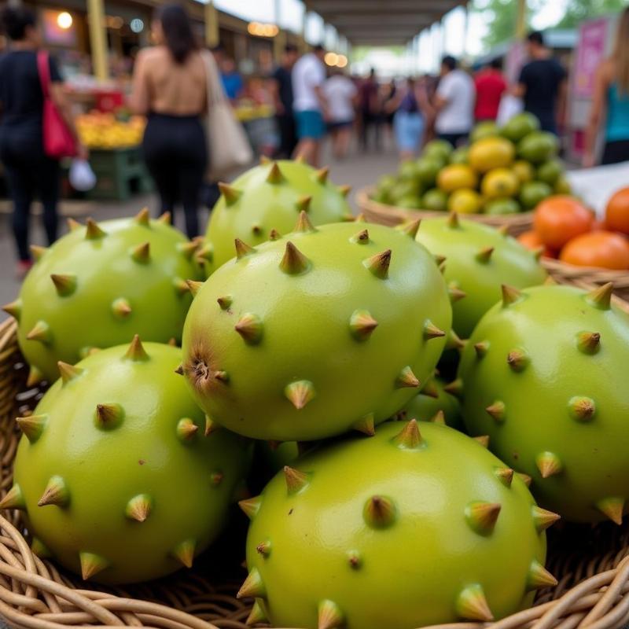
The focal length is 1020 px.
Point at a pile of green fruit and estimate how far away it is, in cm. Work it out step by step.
Location: (481, 171)
Opposite edges: (374, 192), (557, 159)
Span in the image = √((557 - 374)² + (192 - 159)²) = 186 px
Physical span ≈ 32.3 cm
Distance from the camera = focal length · physical span / span in the image = 1020 · 32.3 / 186 = 177.1 cm
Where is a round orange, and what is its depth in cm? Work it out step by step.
Location: (561, 220)
Opposite edges: (535, 227), (591, 212)
Span in the image = √((591 - 535)² + (227 - 212)²) = 58 px
Physical span ≈ 8.3 cm
Distance from the camera = focal length · physical span / span in the image = 1020 · 8.3 / 58 = 146.0 cm
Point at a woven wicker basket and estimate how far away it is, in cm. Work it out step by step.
Location: (408, 214)
Opposite edges: (358, 204), (532, 225)
Span in the image = √((532 - 358)² + (225 - 204)²) = 175 px
Physical span ≈ 28.2 cm
Distance from the camera = focal length · physical span / span in the image = 1020 · 28.2 / 175 = 164.4 cm
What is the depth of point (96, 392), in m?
0.983
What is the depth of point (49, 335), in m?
1.071
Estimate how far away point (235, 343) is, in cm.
92.4
